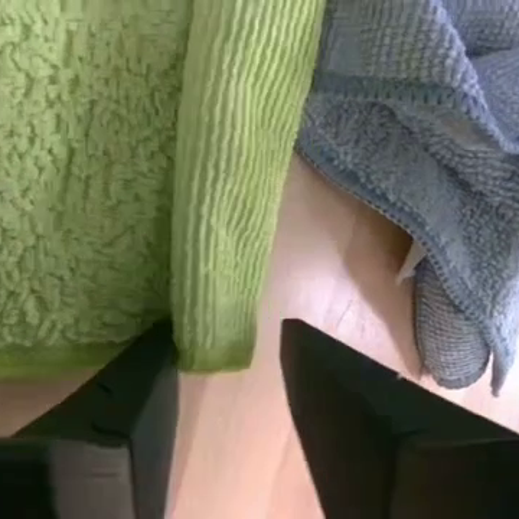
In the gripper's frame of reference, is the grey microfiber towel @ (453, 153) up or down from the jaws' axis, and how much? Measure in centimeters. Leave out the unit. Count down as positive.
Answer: -3.9
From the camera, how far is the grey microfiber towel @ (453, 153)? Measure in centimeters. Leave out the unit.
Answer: 12.8
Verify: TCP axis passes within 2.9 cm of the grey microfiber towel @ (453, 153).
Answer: No.
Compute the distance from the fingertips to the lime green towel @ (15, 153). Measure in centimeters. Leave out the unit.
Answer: 6.3
